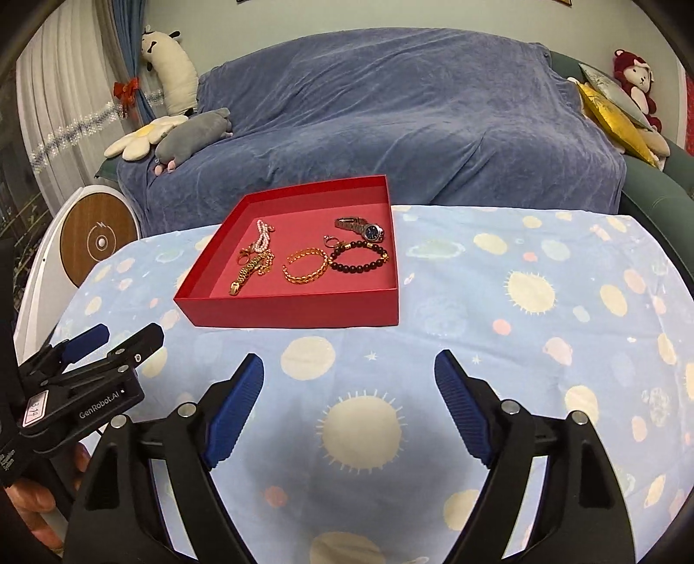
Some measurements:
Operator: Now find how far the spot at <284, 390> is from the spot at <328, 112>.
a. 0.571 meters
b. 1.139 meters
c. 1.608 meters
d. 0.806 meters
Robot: b
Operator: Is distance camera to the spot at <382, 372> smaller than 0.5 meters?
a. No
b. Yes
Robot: b
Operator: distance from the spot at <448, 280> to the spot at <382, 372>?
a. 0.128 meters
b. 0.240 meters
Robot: a
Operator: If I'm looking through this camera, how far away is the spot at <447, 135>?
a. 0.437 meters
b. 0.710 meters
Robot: b
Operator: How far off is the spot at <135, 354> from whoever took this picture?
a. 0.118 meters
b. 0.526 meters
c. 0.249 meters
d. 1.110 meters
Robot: a
